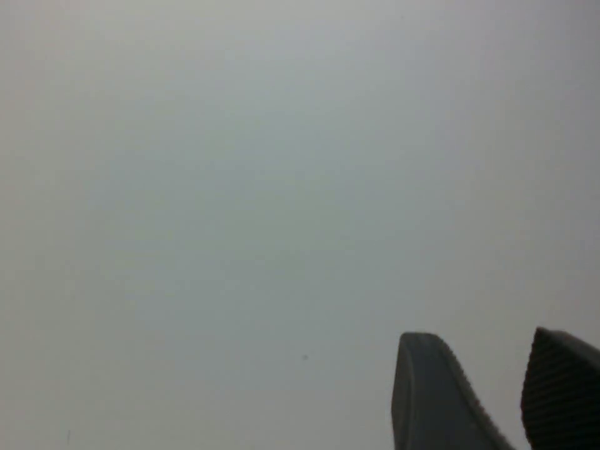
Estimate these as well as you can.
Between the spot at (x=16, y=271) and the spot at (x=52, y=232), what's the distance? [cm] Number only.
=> 4.4
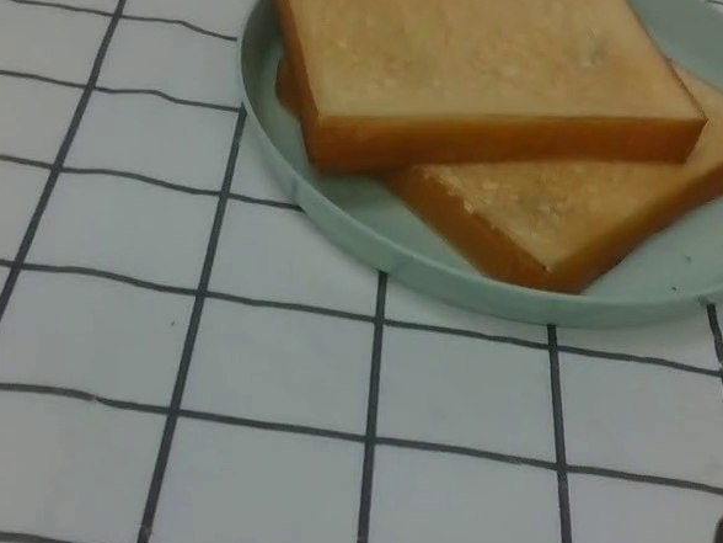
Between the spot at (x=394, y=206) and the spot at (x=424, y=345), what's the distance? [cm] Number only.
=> 4.7
